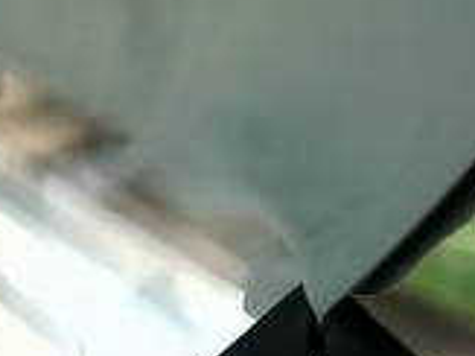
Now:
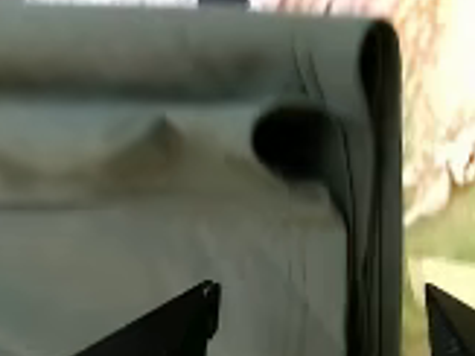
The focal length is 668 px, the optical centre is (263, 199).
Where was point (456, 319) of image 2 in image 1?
on the gripper
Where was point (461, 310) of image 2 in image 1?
on the gripper
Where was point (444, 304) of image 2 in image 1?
on the gripper
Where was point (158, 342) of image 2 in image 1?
on the gripper
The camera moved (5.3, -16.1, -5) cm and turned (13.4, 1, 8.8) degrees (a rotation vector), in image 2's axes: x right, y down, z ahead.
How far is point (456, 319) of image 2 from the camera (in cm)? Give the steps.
Same point in image 1: it moves with the camera, so can't triangulate
Depth by eye ≈ 14.1 cm
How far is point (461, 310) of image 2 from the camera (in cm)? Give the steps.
Same point in image 1: it moves with the camera, so can't triangulate
Depth by eye ≈ 14.7 cm
